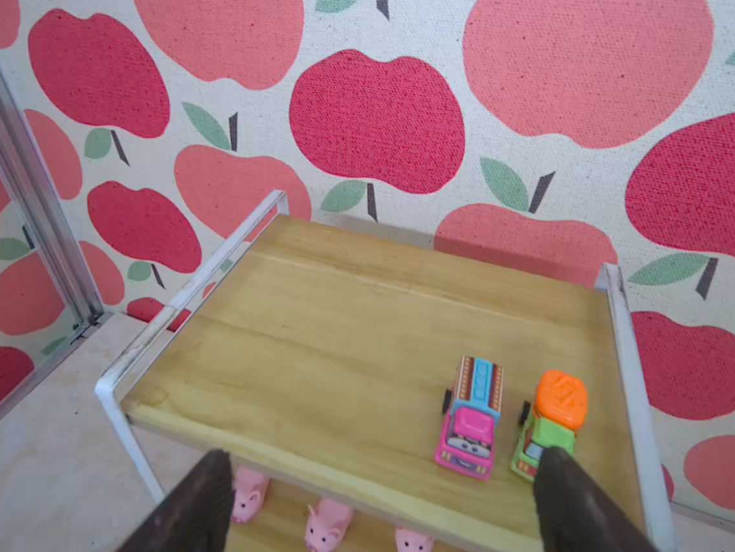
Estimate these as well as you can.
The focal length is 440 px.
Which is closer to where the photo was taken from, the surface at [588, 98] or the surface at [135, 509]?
the surface at [588, 98]
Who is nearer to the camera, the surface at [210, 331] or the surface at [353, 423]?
the surface at [353, 423]
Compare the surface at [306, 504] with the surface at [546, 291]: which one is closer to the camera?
the surface at [546, 291]
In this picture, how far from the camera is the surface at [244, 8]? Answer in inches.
15.6 inches
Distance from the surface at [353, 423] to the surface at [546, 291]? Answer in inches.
7.1 inches
